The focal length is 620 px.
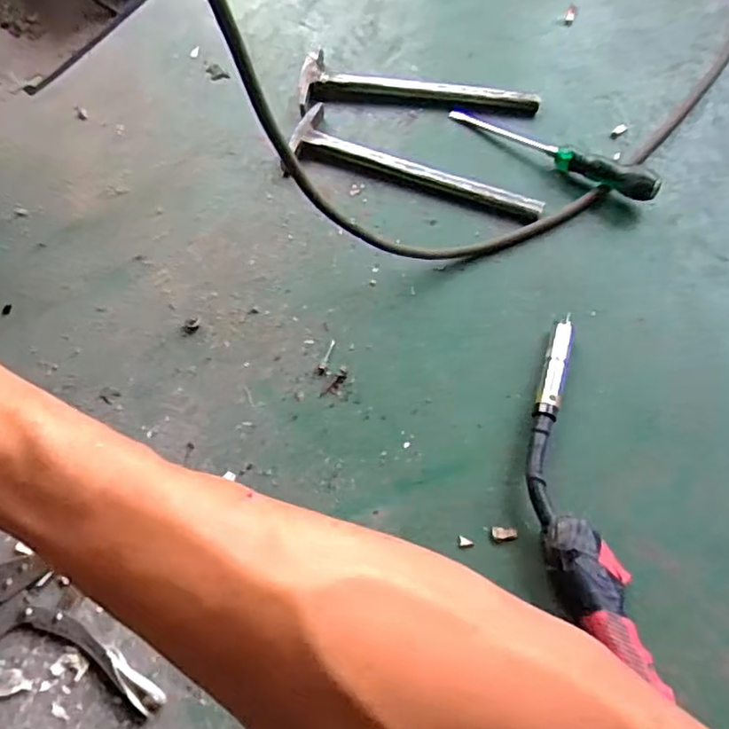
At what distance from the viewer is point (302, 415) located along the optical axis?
63.1 centimetres

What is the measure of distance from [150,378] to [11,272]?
0.237 metres

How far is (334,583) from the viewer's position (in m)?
0.192

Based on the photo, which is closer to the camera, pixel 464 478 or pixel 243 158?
pixel 464 478

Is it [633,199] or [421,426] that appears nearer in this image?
[421,426]

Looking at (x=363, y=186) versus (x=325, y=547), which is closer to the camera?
(x=325, y=547)

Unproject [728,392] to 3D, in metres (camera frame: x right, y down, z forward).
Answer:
(0.374, 0.029, 0.633)

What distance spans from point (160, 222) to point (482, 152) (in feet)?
1.343

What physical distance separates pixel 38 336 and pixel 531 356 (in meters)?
0.536

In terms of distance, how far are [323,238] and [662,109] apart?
477 mm

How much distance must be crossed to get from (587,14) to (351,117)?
1.310 ft

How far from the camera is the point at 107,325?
0.690m

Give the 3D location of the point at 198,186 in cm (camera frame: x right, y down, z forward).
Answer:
(-20.7, -22.1, 76.7)

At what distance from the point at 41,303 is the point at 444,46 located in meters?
0.639

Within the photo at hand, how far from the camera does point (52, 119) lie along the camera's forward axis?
2.740 ft

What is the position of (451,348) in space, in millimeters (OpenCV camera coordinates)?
(94, -18, 661)

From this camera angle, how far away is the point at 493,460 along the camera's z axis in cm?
59.7

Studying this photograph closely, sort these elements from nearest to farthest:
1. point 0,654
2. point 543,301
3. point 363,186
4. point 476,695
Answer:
point 476,695 → point 0,654 → point 543,301 → point 363,186

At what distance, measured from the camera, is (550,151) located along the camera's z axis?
77.0cm

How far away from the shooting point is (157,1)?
89.3 cm

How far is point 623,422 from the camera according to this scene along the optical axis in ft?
1.969

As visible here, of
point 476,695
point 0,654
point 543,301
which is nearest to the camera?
point 476,695

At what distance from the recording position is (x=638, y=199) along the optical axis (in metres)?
0.706
